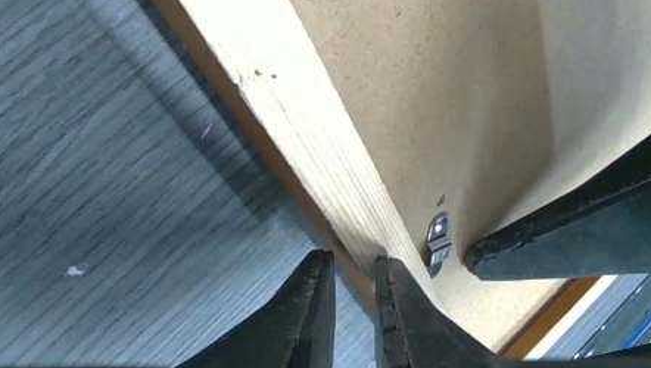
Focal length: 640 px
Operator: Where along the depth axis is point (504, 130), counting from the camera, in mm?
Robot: 174 millimeters
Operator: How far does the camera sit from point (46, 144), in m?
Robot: 0.108 meters
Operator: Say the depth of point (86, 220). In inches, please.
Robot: 4.7 inches
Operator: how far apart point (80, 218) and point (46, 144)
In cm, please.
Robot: 1.7 centimeters
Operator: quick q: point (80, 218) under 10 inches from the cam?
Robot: Yes
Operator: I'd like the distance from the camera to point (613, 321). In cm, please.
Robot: 36.5 centimeters
